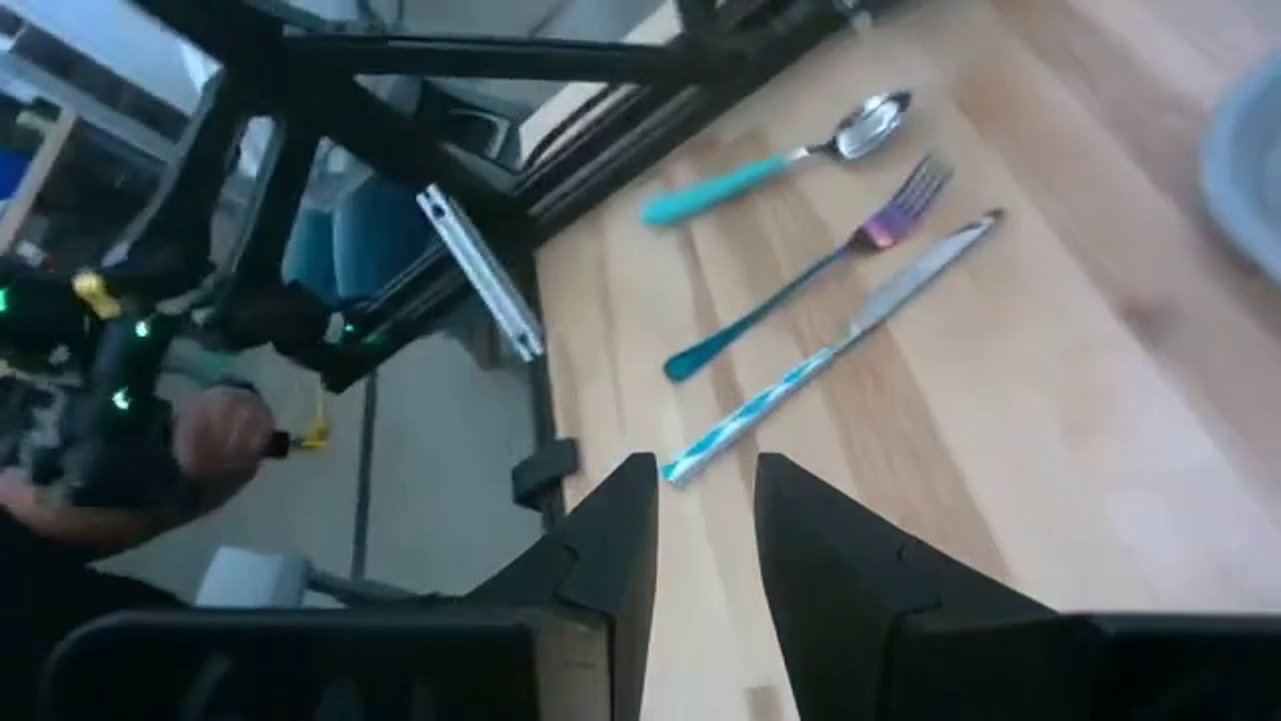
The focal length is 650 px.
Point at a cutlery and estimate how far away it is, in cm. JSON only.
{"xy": [895, 219], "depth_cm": 36.3}
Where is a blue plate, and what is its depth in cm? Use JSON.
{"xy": [1243, 137], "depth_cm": 25.8}
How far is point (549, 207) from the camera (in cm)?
54.8
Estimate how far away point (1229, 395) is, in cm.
24.8
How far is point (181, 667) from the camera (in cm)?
3.6
